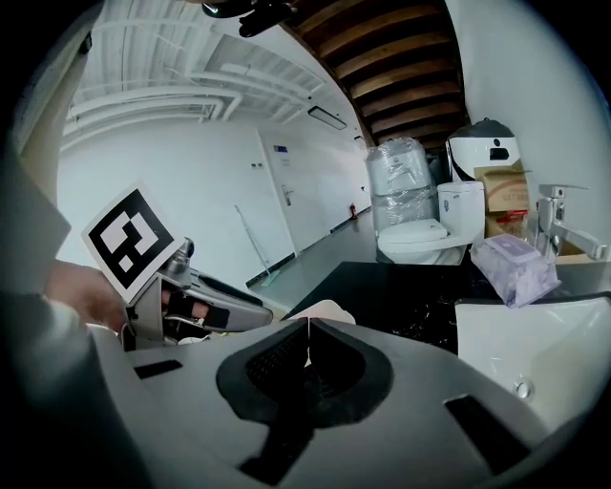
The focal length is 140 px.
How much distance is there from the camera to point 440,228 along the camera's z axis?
654 millimetres

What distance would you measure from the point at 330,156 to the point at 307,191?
1386mm

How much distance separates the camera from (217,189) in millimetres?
1472

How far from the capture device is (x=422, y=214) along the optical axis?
97.2cm

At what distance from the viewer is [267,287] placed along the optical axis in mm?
1643

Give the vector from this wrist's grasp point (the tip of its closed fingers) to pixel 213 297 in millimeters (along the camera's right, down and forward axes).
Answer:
(-75, -8, 1)

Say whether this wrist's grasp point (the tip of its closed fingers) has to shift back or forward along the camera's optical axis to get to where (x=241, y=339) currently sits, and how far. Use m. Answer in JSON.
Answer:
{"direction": "back", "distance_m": 0.038}

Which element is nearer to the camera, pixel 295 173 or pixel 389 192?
pixel 389 192

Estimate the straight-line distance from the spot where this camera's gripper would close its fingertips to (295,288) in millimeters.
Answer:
1394

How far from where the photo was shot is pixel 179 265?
10.1 centimetres

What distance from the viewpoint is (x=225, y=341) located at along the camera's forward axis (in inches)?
2.57

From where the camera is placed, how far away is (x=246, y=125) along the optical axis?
1.663 metres

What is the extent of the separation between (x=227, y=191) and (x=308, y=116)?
100.30 inches

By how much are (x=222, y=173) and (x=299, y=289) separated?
1633mm

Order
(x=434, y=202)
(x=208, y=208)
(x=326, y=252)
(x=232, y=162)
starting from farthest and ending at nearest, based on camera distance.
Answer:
(x=326, y=252)
(x=232, y=162)
(x=208, y=208)
(x=434, y=202)

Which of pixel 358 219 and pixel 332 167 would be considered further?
pixel 358 219

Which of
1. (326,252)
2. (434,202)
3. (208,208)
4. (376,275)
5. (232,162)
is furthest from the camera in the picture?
(326,252)

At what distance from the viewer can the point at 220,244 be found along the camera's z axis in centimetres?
152.3

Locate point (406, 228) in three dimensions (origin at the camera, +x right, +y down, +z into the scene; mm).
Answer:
(654, -112, 859)

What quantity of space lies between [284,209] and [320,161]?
1.514 m

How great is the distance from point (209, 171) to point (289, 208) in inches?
49.09

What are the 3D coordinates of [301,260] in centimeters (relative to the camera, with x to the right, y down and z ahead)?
(-10.9, 22.3, 214.9)

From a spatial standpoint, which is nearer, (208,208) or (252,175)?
(208,208)

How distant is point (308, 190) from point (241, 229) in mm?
1462

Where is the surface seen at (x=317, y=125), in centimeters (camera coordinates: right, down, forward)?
(20.5, -275.6, 276.3)

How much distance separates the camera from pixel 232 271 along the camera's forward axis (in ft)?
5.327

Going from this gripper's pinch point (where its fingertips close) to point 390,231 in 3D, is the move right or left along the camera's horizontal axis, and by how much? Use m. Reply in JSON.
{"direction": "right", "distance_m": 0.572}
